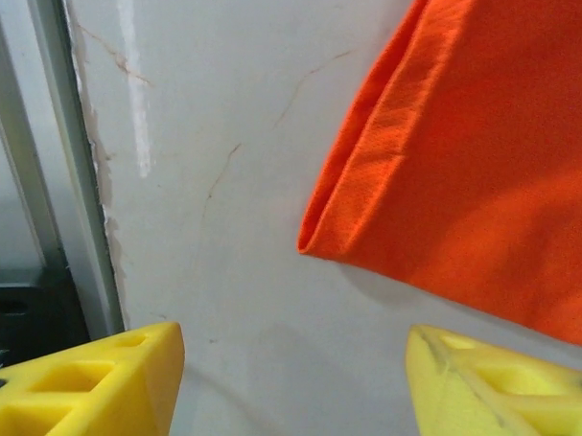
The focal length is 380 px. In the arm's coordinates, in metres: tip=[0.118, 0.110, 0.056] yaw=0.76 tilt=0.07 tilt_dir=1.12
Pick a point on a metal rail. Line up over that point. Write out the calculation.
Metal rail: pixel (43, 168)
Going straight down, the gripper lands at: (286, 245)
Error right in the picture ≈ -0.078 m
Error up in the picture ≈ 0.030 m
Picture right, in the arm's axes = (cos(yaw), sin(yaw)) = (cos(0.76), sin(0.76)) = (0.725, 0.689)
Picture up, in the arm's axes = (-sin(yaw), cos(yaw)) = (-0.689, 0.725)
Move = error right * picture right + error up * picture up = -0.078 * (0.725, 0.689) + 0.030 * (-0.689, 0.725) = (-0.077, -0.032) m
Goal = tip + move = (0.118, 0.110) + (-0.077, -0.032) = (0.041, 0.078) m
Length of the move = sqrt((-0.077)^2 + (-0.032)^2) = 0.083 m
Already lined up (within 0.02 m)? 0.083 >= 0.02, so no
